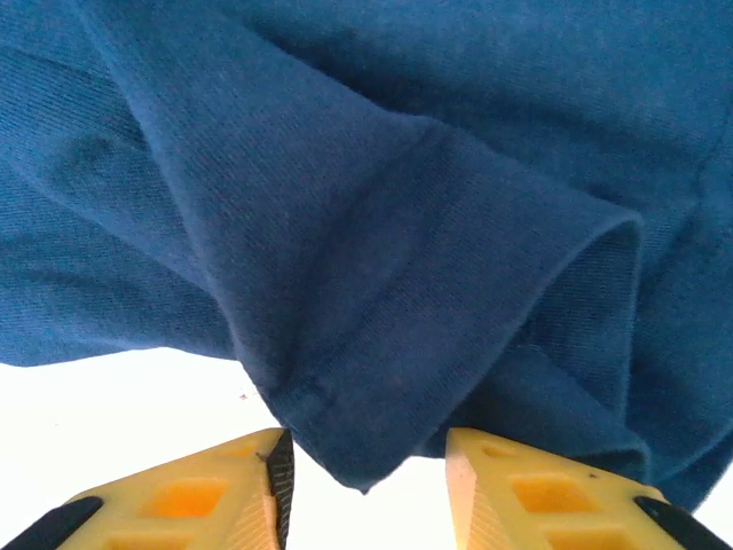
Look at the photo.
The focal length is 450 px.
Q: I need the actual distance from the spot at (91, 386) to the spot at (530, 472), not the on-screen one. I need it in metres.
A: 0.109 m
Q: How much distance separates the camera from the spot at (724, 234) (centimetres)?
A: 9.5 cm
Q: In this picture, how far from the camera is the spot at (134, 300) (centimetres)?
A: 10.0 cm
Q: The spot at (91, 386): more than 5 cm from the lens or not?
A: yes
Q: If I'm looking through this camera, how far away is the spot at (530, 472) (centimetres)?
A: 7.1 cm
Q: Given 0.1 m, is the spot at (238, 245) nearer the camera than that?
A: yes
